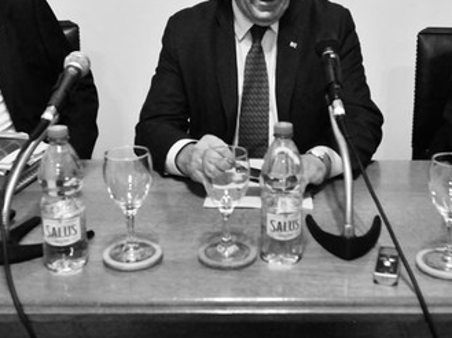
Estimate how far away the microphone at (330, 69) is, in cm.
112.7
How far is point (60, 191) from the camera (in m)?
1.01
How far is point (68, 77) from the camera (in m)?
1.07
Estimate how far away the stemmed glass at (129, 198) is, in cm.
104.5
